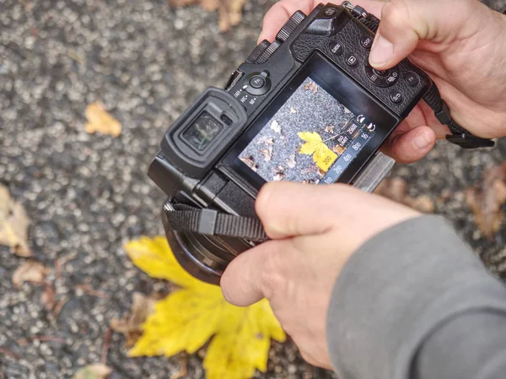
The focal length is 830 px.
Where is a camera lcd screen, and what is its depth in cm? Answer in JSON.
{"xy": [312, 131], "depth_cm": 35.6}
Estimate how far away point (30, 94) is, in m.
0.486
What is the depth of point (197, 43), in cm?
51.4
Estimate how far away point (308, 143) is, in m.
0.355
